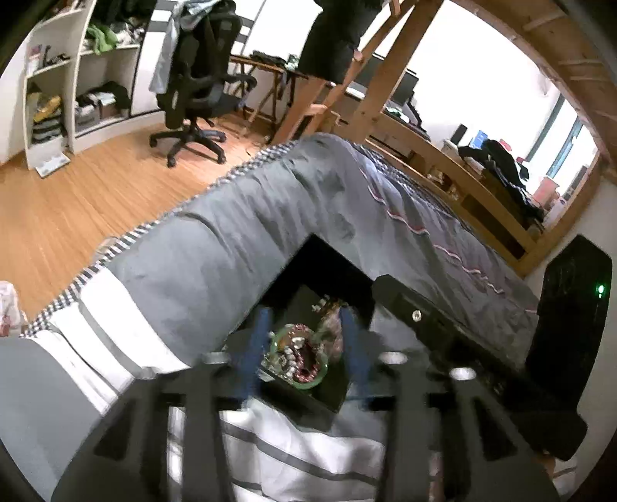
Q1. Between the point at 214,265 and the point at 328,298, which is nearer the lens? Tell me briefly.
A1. The point at 214,265, by the look of it.

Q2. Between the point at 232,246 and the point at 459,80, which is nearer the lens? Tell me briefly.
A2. The point at 232,246, by the look of it.

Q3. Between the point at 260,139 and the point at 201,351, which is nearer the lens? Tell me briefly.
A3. The point at 201,351, by the look of it.

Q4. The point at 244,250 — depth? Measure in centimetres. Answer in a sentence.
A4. I'd estimate 27.2 cm.

